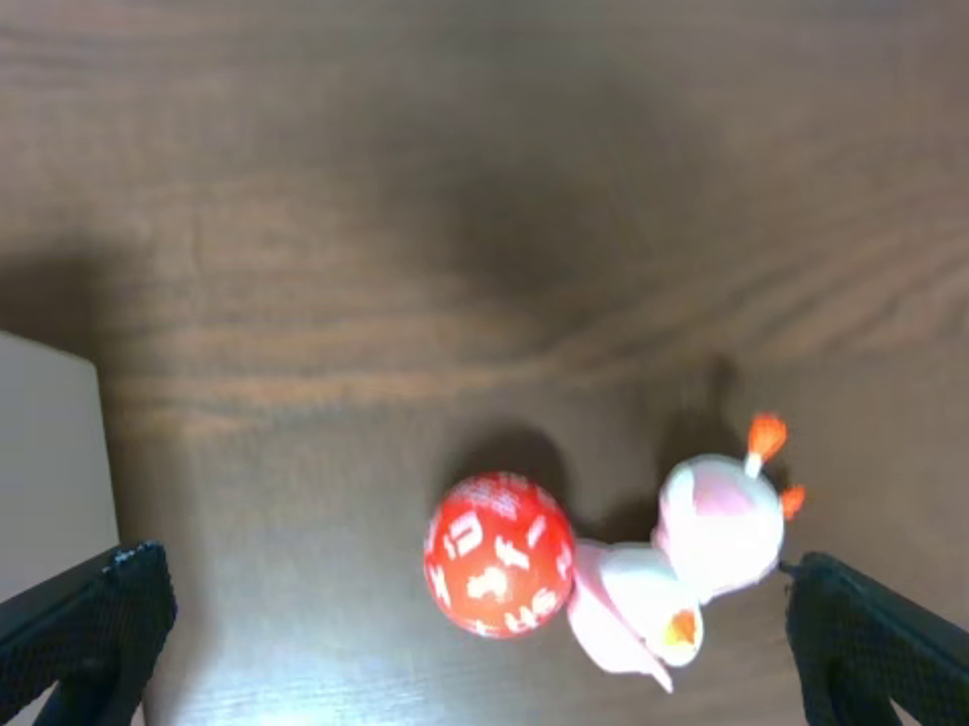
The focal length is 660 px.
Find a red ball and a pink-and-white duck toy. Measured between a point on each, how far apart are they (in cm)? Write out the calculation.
Red ball: pixel (501, 541), depth ≈ 25.0 cm
Pink-and-white duck toy: pixel (644, 583), depth ≈ 26.8 cm
Difference in the image plane ≈ 6.4 cm
Depth difference = 26.8 - 25.0 = 1.8 cm
Straight-line distance = sqrt(difference in the image plane^2 + depth difference^2) = sqrt(6.4^2 + 1.8^2) = 6.6 cm
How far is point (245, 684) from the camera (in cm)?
29.3
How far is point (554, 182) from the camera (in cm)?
34.7
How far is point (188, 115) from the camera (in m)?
0.340
